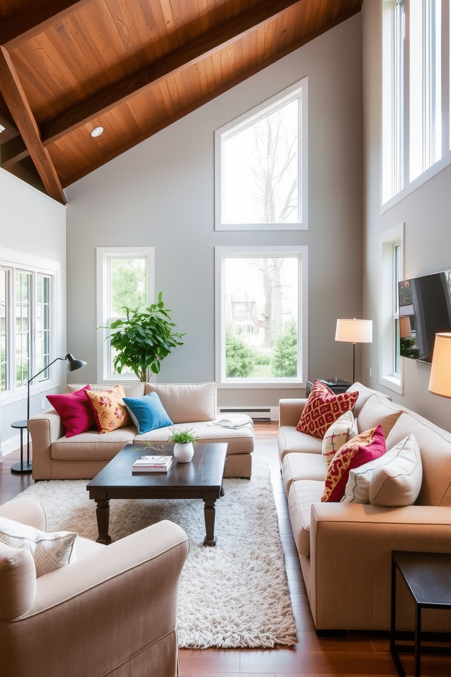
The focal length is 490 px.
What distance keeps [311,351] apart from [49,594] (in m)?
5.17

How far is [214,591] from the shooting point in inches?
96.0

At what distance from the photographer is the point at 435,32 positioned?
11.8 ft

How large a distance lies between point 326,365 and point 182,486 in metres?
3.84

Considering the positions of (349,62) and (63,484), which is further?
(349,62)

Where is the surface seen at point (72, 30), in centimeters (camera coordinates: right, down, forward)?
(-133, -268, 412)

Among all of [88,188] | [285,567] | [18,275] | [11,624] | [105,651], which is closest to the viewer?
[11,624]

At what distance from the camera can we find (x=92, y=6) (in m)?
3.97

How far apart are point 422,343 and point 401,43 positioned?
9.82 ft

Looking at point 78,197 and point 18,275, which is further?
point 78,197

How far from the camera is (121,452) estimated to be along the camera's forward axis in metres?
3.60

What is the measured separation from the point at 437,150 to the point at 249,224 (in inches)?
117

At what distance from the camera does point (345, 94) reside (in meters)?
6.12

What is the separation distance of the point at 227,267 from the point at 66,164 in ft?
7.78

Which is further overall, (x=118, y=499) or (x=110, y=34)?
(x=110, y=34)

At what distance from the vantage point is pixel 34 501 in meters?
2.11

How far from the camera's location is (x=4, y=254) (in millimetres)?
4790

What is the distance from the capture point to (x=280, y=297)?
21.1ft

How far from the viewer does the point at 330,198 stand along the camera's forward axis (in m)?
6.22

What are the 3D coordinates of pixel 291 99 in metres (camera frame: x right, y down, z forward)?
(0.87, -3.13, 6.26)

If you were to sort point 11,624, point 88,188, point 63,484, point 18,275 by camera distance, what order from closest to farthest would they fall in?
point 11,624 → point 63,484 → point 18,275 → point 88,188

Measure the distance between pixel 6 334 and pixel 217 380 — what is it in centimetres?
264

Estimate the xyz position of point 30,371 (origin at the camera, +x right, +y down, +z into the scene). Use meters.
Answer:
(-2.23, 0.37, 5.58)
